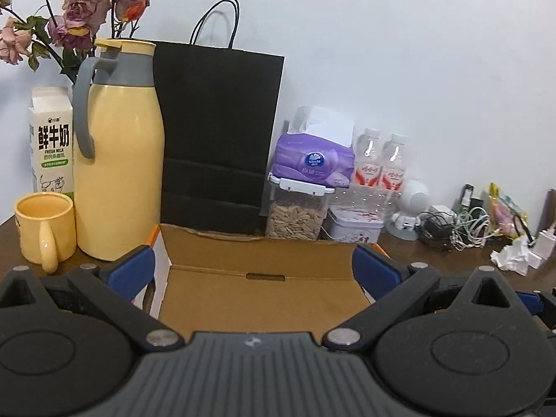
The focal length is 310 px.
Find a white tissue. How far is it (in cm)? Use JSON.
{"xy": [324, 122], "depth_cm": 57.3}
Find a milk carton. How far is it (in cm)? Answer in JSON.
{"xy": [49, 115], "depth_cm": 42.9}
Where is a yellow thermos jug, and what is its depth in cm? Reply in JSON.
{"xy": [118, 128], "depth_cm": 37.0}
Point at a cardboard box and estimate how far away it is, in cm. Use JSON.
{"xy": [215, 282], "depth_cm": 41.8}
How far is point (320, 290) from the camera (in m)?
0.435
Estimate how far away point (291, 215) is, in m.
0.548
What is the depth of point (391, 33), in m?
0.589
